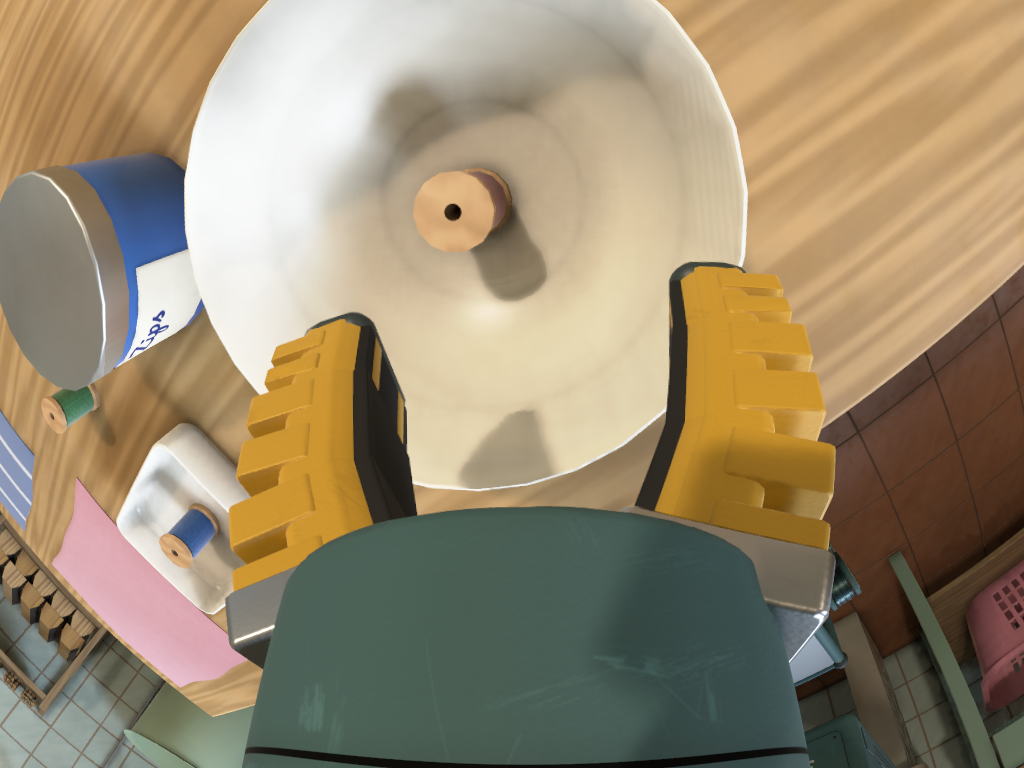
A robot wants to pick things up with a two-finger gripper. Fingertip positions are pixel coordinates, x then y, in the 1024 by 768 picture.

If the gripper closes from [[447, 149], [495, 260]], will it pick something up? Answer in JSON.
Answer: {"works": true}

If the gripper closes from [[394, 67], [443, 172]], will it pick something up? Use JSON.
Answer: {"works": false, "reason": "finger_hits_object"}

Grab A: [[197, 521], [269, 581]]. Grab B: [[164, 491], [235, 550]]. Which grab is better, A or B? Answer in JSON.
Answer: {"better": "B", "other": "finger_hits_object"}

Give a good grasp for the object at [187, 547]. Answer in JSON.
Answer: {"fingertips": [[173, 505], [220, 551]]}

